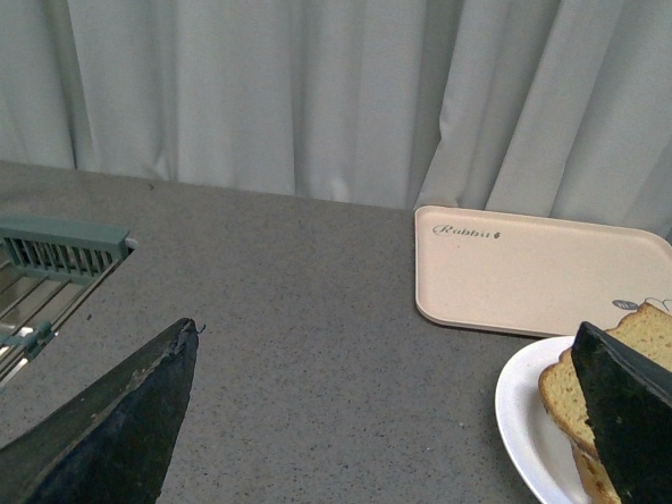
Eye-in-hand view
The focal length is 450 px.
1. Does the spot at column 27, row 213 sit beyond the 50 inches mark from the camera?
Nope.
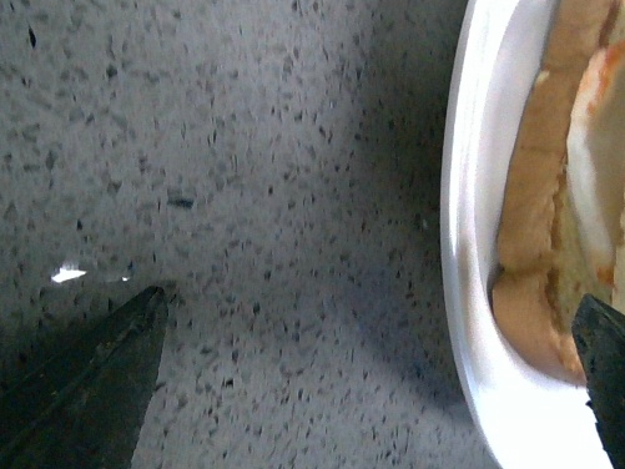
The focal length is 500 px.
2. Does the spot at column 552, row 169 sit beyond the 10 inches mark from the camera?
Nope.
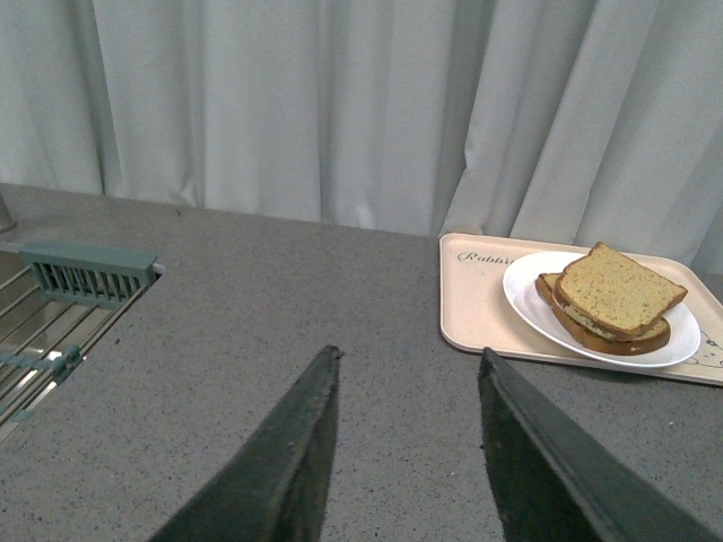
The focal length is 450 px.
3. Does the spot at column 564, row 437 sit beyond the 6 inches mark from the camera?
Nope.
